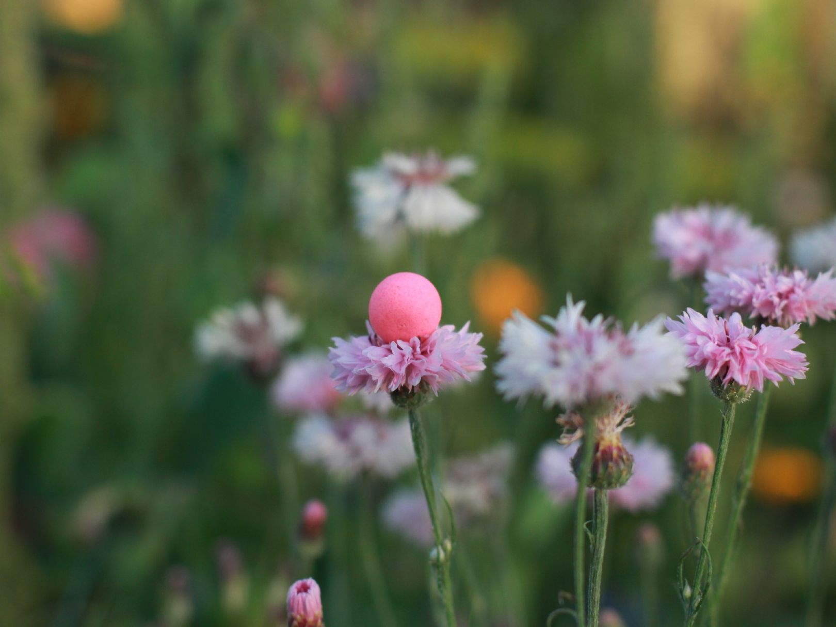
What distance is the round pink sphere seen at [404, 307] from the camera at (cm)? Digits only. 30.6
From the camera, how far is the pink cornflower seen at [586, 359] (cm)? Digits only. 28.0
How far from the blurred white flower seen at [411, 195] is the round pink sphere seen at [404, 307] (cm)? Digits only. 13.7
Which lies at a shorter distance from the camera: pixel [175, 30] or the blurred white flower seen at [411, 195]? blurred white flower seen at [411, 195]
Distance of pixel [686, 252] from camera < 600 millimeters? Yes
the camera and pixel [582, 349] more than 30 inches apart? No
